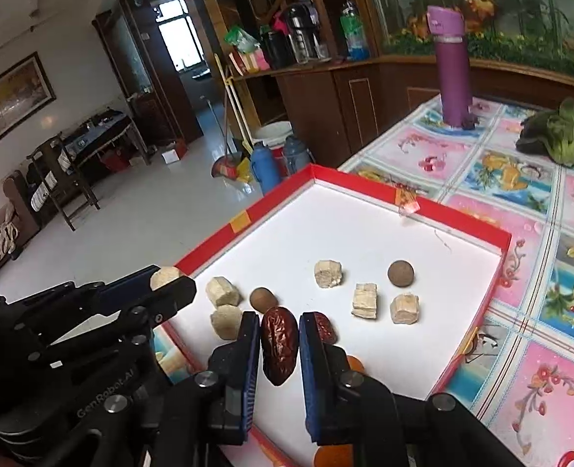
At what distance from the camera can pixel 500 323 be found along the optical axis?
18.6 centimetres

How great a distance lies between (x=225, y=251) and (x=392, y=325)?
18.9cm

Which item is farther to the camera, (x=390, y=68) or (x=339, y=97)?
(x=339, y=97)

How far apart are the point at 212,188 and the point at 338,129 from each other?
1100mm

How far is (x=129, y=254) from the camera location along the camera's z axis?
72.04 inches

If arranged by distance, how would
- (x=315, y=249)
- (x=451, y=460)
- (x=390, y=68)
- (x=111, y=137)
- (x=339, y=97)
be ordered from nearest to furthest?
(x=451, y=460) < (x=315, y=249) < (x=390, y=68) < (x=339, y=97) < (x=111, y=137)

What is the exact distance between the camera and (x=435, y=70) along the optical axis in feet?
3.422

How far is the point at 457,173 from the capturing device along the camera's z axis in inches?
13.60

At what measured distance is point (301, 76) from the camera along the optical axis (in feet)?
4.647

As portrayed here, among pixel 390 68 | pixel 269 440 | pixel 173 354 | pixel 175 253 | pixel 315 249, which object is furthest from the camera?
pixel 175 253

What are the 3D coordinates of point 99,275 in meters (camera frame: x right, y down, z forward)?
(-1.264, 0.275, 1.752)

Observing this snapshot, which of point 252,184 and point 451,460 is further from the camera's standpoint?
point 252,184

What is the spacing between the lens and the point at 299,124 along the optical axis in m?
1.683

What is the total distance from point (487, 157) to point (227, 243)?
1.224ft

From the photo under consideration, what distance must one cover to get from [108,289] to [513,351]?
0.914 feet

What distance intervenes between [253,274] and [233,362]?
0.665ft

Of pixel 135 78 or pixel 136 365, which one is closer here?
pixel 136 365

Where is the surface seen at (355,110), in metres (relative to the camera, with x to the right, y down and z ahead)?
(0.346, -0.615, 1.397)

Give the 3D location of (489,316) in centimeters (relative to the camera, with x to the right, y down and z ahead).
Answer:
(16.1, 6.4, 19.4)

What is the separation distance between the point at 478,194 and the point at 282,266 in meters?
0.243

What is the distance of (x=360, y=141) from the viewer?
4.962 feet

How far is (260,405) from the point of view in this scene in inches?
7.42

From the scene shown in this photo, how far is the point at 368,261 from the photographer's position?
0.267 metres
